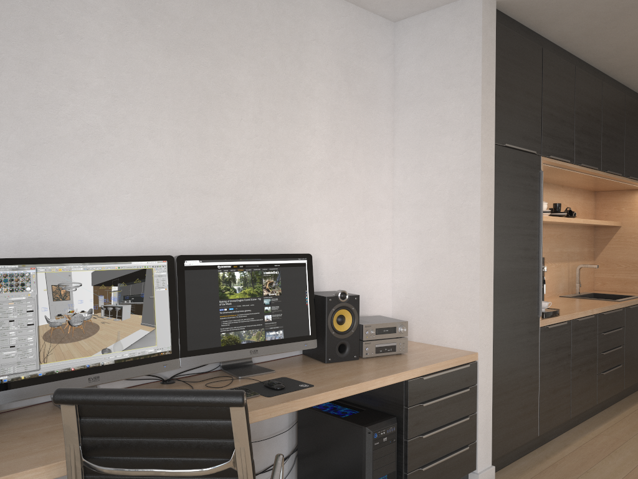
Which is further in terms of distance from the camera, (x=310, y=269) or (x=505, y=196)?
(x=505, y=196)

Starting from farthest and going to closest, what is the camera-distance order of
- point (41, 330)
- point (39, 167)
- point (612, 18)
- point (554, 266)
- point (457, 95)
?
point (554, 266), point (612, 18), point (457, 95), point (39, 167), point (41, 330)

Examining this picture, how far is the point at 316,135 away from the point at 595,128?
242cm

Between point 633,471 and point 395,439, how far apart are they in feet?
5.67

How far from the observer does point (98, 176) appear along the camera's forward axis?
215 centimetres

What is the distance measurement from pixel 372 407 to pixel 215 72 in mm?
1760

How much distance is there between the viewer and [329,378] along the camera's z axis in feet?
7.88

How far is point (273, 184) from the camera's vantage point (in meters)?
2.76

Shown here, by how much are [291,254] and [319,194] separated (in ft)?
1.57

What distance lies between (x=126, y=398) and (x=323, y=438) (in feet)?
4.99

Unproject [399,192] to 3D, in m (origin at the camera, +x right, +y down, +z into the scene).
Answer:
(0.49, -0.29, 3.39)

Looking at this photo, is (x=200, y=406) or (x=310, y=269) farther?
(x=310, y=269)

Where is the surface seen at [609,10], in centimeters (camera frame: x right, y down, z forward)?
(169, -133, 322)

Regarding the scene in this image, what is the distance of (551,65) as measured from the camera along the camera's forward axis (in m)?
3.61

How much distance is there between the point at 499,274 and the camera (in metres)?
3.15

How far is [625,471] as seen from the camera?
3271 mm

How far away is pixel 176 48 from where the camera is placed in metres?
2.38

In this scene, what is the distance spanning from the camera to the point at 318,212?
2976mm

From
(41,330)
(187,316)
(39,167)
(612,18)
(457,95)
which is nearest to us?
(41,330)

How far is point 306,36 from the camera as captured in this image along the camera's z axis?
2.91 meters

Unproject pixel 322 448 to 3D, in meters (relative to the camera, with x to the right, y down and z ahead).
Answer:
(0.02, 0.99, 2.64)

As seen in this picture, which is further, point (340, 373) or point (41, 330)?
point (340, 373)

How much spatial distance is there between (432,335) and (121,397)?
7.28 feet
